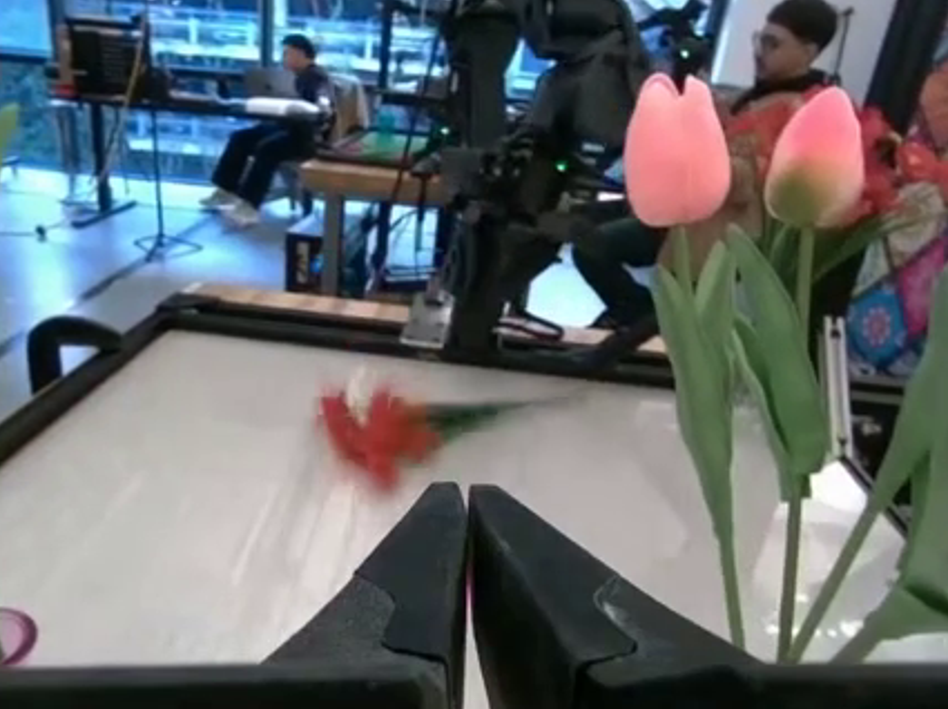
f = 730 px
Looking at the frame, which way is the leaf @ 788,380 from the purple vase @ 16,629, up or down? up
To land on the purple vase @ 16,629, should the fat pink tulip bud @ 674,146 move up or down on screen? down
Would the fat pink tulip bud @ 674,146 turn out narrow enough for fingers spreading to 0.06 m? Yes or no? Yes.
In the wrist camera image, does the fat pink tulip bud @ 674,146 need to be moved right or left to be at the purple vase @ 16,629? left
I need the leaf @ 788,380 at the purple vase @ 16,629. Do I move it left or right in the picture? left
